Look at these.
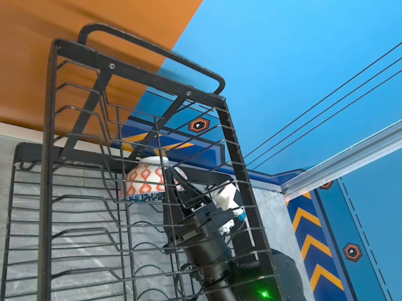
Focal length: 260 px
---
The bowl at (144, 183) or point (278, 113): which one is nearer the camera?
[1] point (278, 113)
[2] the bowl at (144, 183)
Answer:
[2]
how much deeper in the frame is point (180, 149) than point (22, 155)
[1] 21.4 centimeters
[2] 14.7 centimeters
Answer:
[1]
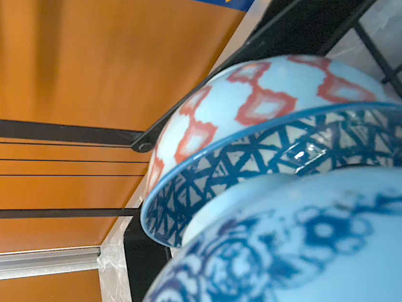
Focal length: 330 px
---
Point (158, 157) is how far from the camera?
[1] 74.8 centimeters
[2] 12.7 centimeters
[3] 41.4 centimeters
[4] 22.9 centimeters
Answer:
[2]
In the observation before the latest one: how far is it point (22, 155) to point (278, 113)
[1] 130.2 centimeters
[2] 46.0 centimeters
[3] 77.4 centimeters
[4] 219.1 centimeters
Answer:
[2]
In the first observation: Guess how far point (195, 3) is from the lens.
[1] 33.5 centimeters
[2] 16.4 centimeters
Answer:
[1]
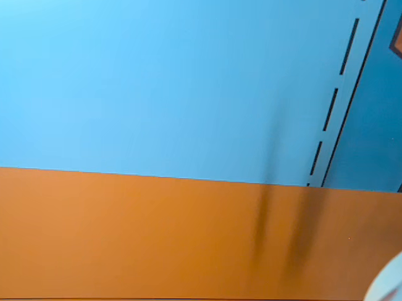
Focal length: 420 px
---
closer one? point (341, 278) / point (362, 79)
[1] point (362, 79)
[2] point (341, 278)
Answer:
[1]
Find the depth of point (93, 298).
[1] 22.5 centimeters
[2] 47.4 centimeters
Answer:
[2]
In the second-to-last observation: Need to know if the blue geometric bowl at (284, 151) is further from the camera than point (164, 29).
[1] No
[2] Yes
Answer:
[1]
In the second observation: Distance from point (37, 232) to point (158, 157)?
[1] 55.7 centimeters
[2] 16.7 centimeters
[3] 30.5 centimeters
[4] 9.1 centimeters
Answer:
[1]
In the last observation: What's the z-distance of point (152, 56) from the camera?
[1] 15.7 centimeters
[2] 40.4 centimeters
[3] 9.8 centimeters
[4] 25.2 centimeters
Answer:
[4]
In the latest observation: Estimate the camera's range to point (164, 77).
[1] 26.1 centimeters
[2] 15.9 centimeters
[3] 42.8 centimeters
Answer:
[1]
